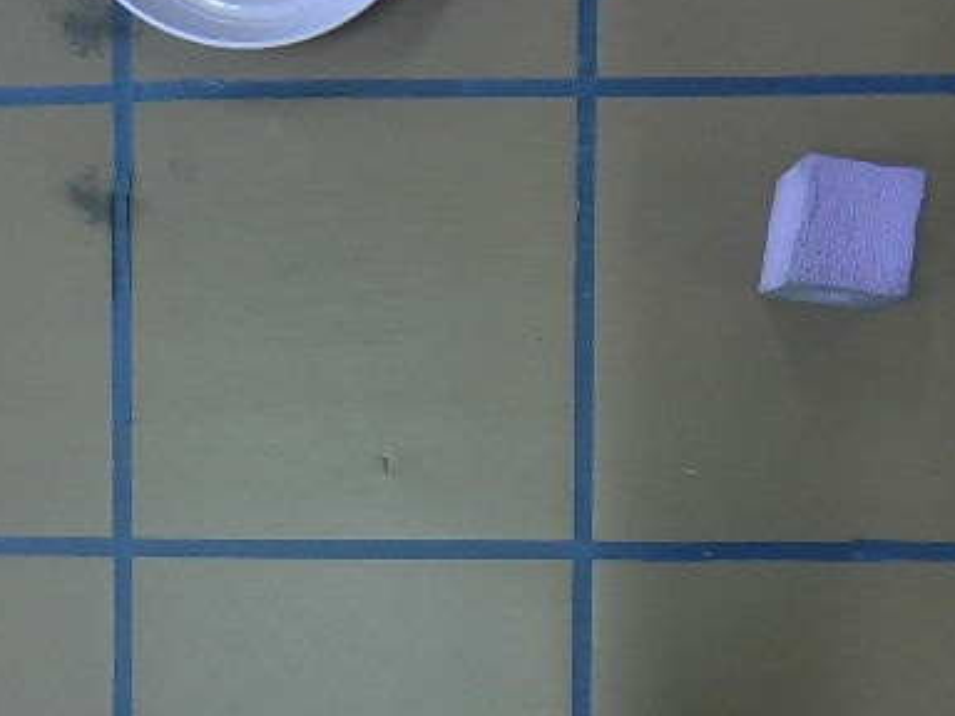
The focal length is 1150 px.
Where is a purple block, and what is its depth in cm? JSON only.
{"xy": [841, 227], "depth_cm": 51.9}
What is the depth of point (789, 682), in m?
0.588
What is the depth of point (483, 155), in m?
0.586
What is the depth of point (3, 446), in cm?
59.8
